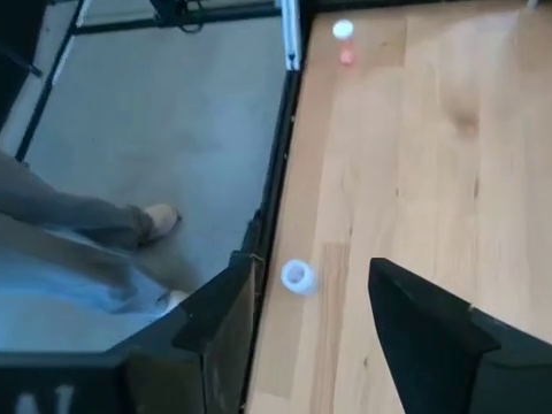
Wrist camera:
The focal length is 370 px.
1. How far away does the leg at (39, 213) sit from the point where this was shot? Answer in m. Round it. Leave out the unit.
1.01
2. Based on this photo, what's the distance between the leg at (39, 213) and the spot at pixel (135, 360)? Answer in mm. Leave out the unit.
1156
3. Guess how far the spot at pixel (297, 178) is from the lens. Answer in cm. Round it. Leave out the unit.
51
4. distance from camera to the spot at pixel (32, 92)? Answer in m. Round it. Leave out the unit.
2.03
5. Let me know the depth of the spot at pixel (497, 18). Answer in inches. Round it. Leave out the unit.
20
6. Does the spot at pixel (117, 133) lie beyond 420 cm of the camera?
No
